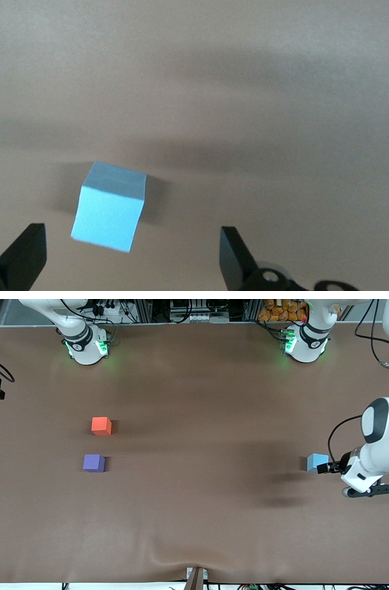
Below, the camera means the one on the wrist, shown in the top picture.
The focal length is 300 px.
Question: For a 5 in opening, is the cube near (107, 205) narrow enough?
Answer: yep

